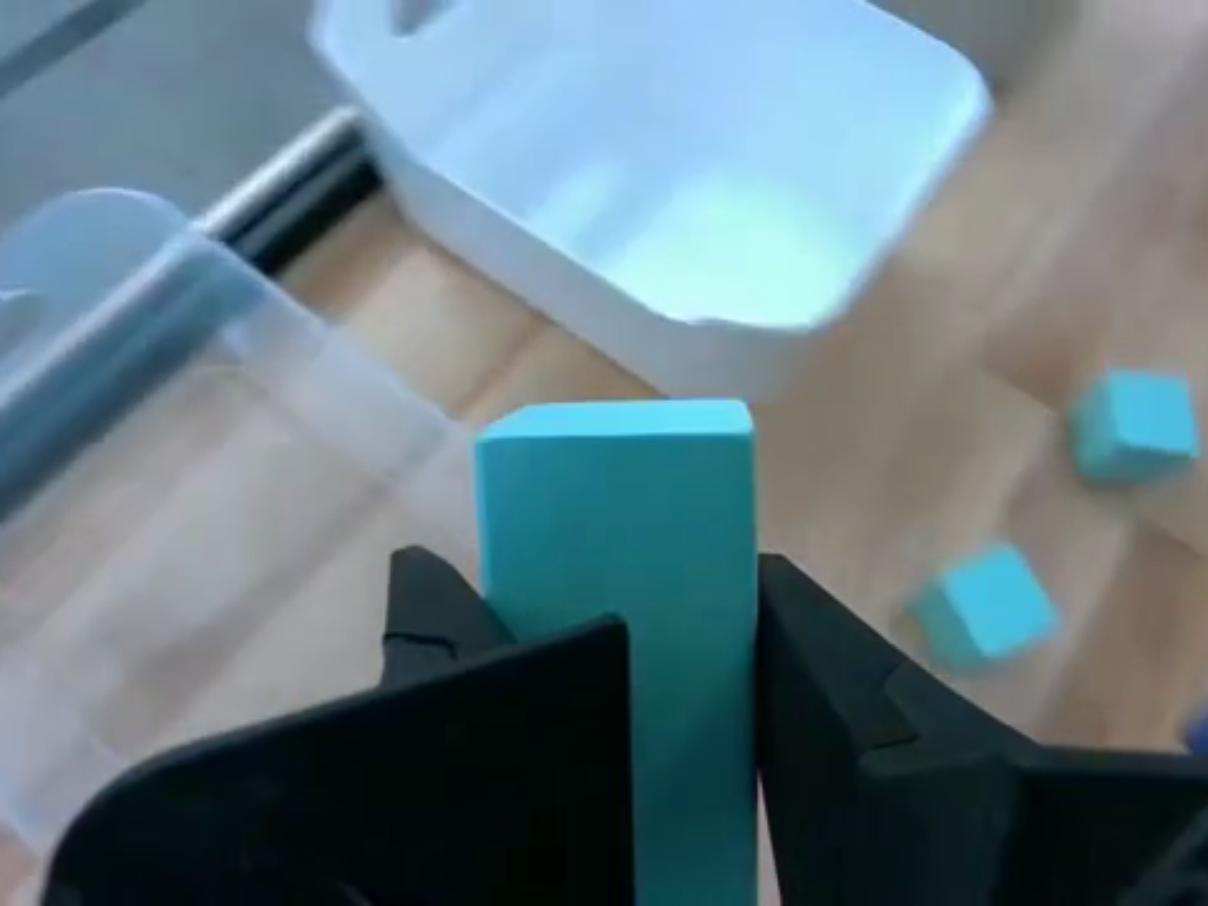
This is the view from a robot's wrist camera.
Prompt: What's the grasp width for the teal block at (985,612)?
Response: approximately 4.0 cm

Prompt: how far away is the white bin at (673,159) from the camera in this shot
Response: approximately 35.2 cm

